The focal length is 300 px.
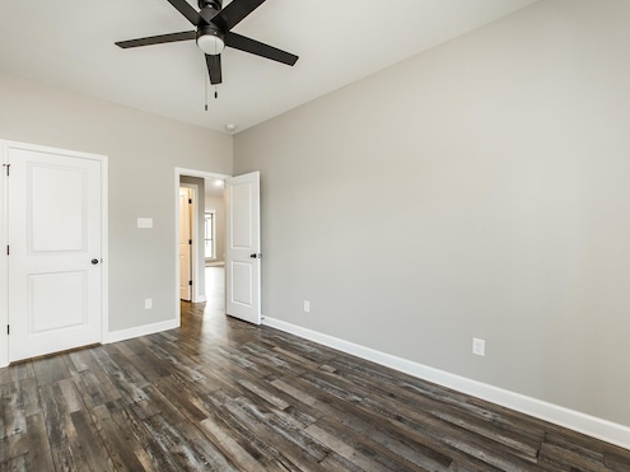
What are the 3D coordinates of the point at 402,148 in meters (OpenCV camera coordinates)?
(0.77, -0.80, 2.78)

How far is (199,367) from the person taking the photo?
2762mm

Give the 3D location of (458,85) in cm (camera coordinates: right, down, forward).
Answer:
(112, -119, 246)

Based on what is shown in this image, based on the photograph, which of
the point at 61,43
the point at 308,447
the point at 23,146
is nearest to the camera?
the point at 308,447

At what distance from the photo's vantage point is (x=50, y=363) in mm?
2724

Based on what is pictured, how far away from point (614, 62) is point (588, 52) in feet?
0.49

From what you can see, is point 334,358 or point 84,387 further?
point 334,358

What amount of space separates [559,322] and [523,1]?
7.04 ft

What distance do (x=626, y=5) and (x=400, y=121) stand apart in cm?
141

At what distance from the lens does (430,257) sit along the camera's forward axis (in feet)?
8.65

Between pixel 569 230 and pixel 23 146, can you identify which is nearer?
pixel 569 230

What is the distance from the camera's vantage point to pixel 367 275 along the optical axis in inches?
120

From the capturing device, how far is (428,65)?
2.60 metres

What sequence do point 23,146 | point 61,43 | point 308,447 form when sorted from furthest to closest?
point 23,146, point 61,43, point 308,447

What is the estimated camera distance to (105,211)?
3.23m

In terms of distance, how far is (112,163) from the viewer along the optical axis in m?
3.28

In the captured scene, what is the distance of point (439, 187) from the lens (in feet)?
8.45

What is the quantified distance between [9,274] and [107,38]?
7.72 ft

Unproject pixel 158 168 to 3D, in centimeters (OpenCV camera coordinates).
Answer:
(-204, -87, 369)

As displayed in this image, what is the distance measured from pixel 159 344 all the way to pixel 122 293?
77cm

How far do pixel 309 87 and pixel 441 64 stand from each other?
127cm

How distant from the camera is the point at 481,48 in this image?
2352mm

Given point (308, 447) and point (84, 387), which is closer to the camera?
point (308, 447)
